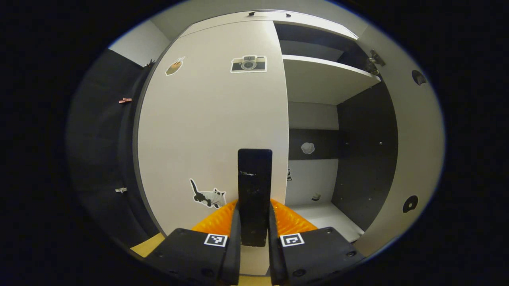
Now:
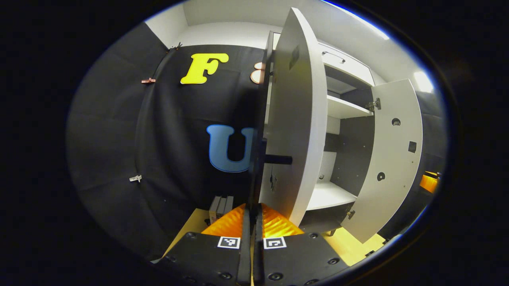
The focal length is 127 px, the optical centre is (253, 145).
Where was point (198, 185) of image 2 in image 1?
hidden
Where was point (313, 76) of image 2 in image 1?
moved
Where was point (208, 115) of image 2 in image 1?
hidden
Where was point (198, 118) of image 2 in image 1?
hidden
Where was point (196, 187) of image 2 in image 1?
hidden
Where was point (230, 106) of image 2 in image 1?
hidden
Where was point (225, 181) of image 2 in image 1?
hidden
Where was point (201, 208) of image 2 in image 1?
hidden
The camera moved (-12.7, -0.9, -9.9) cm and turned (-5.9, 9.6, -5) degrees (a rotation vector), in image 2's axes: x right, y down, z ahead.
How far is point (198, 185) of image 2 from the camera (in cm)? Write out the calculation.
In image 1: hidden, so can't triangulate
Depth by eye ≈ 34.1 cm
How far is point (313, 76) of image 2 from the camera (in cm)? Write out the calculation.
In image 1: it moved, so can't triangulate
Depth by eye ≈ 8.6 cm
